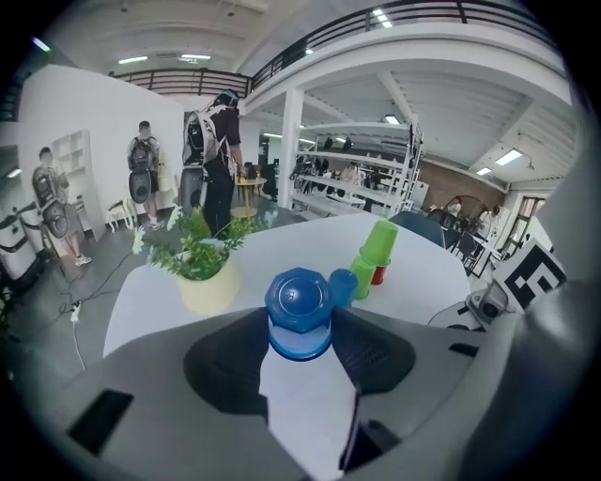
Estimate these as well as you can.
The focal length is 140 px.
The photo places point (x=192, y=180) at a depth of 39.5 in.
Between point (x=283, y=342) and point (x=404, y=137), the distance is 94.9 in.
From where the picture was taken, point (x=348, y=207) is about 99.9 in away.
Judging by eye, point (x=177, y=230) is 71.4 in from the camera.
